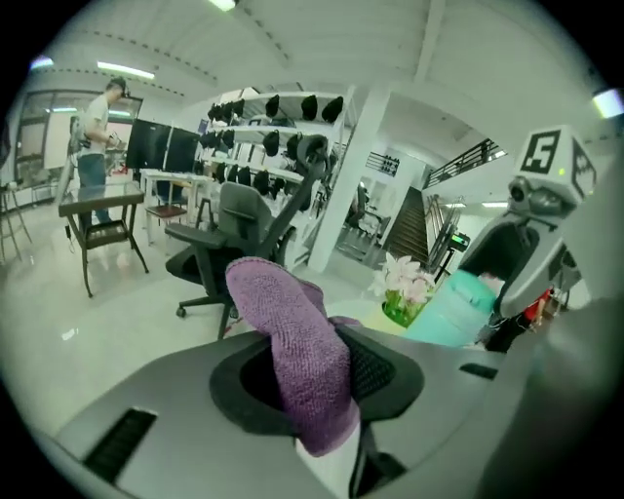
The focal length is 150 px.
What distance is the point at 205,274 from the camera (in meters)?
0.509

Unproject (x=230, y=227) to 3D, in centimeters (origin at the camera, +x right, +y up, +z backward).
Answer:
(-66.5, 18.3, -107.0)

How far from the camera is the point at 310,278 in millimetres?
1784

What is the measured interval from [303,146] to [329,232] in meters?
1.400

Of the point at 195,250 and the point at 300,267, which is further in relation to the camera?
the point at 300,267

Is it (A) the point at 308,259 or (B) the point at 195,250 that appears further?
(A) the point at 308,259

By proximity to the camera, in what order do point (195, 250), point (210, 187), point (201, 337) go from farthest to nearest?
point (210, 187) → point (201, 337) → point (195, 250)

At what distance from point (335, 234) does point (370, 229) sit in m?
0.486

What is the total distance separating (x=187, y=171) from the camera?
1326 mm

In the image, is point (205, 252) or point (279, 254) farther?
point (279, 254)

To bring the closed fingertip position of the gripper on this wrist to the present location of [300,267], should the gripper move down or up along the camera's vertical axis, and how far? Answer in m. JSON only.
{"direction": "down", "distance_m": 0.173}

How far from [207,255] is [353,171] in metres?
1.709

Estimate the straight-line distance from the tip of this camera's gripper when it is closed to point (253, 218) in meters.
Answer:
1.016

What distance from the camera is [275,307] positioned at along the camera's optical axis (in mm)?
68

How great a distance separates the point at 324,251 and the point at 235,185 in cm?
133.9

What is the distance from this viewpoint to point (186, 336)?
64.4 centimetres

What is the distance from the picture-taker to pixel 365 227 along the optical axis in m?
1.927

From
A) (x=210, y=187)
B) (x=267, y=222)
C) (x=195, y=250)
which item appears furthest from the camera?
(x=210, y=187)

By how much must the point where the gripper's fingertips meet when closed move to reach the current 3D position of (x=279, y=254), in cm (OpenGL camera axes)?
(-19.5, 3.0, -66.4)

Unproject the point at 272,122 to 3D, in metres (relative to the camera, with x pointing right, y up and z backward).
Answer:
(-0.500, 1.533, -1.395)

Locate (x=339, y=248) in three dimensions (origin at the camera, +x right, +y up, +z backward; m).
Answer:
(0.380, 0.037, -2.189)

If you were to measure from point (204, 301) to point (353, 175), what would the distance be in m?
1.887

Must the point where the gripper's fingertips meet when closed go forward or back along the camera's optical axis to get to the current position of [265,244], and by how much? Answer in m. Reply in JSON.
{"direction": "forward", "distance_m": 0.478}

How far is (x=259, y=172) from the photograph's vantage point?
4.442ft

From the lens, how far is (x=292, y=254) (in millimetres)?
1590

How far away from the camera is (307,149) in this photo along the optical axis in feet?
1.710

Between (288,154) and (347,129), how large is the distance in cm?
93.4
